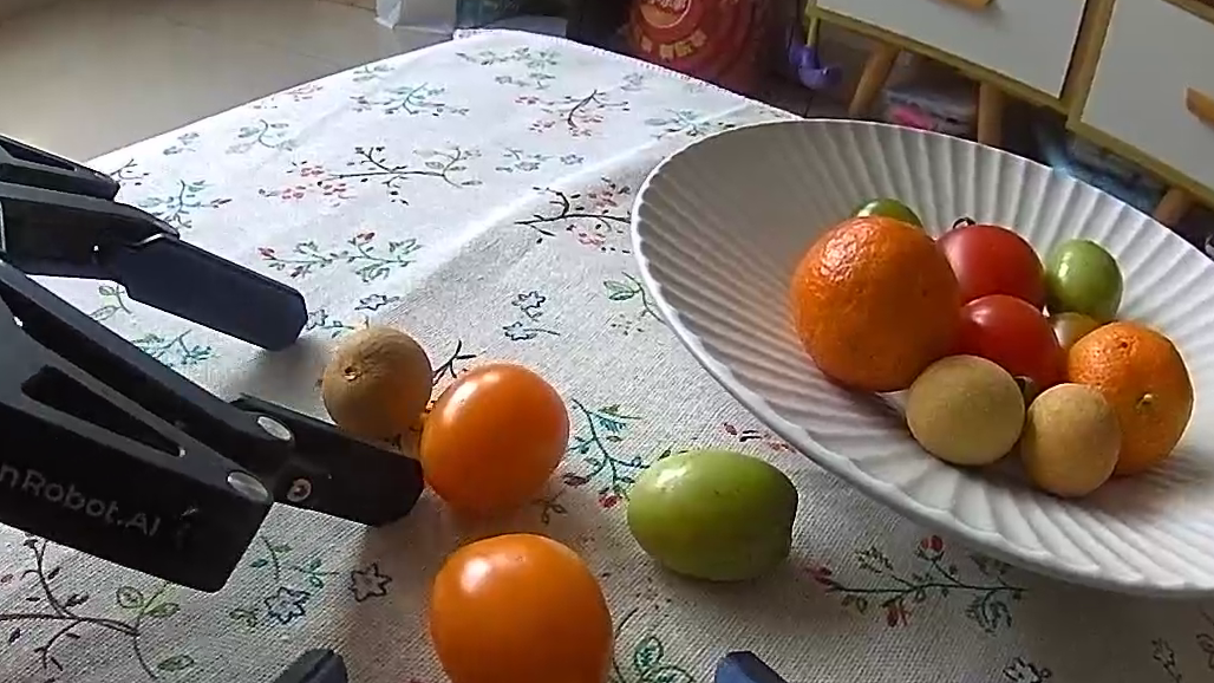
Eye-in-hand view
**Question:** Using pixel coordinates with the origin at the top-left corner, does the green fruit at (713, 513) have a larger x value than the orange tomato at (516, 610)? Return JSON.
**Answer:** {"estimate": "yes"}

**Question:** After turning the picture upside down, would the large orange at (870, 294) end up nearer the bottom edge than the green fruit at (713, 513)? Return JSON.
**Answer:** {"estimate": "yes"}

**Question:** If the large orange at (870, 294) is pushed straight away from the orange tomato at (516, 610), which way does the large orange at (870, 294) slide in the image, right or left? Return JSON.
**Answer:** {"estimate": "right"}

